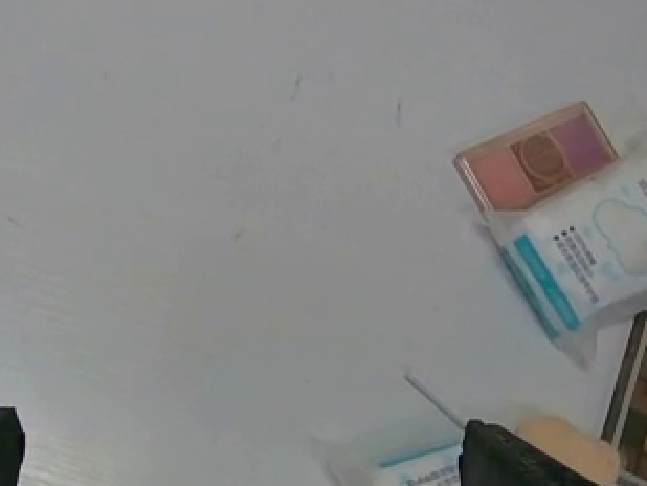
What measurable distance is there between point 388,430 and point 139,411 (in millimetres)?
132

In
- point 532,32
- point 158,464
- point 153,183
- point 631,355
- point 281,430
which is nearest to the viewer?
point 158,464

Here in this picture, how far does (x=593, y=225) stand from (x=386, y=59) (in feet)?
0.520

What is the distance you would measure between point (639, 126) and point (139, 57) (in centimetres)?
32.6

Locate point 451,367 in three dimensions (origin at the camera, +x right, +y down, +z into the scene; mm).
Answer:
(71, 70, 459)

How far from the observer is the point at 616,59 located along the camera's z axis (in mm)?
580

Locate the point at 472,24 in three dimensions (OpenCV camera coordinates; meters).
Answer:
(0.094, -0.138, 0.551)

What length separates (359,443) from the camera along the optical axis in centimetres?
42.7

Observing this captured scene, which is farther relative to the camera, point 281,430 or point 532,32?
point 532,32

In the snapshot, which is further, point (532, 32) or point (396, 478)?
point (532, 32)

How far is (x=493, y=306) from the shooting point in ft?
1.579

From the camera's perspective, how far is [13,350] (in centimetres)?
38.9

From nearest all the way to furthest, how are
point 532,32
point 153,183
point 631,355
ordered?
point 153,183 < point 631,355 < point 532,32

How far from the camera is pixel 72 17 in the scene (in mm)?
465

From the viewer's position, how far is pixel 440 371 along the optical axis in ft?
1.498

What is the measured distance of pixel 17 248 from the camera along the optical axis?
40.8cm

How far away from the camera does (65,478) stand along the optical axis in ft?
1.231

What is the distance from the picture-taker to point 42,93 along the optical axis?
0.443 meters

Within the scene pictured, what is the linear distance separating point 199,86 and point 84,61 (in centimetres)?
6.4

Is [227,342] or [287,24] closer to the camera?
[227,342]

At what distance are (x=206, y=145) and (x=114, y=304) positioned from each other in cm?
10.6

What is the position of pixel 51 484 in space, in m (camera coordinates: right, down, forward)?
(-0.129, 0.114, 0.372)

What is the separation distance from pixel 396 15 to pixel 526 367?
0.231 metres
